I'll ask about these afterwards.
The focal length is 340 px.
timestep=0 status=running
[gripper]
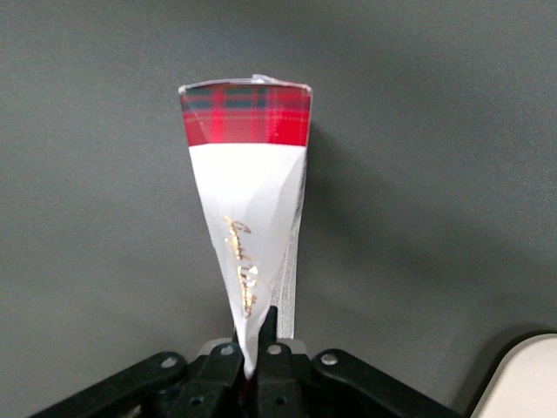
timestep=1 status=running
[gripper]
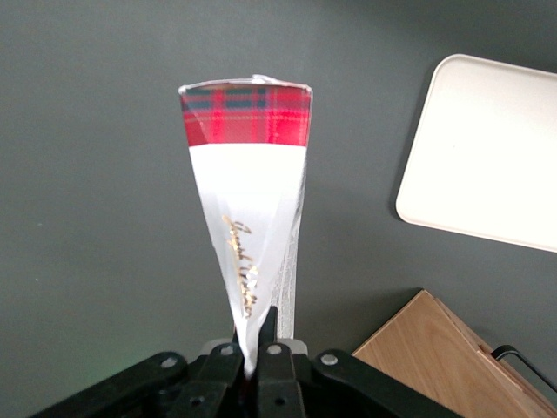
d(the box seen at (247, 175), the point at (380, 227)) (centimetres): 49.9
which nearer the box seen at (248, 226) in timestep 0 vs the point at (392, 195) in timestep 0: box seen at (248, 226) in timestep 0
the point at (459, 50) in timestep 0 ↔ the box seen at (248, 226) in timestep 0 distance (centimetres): 17.2
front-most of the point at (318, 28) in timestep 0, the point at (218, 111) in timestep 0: point at (218, 111) in timestep 0
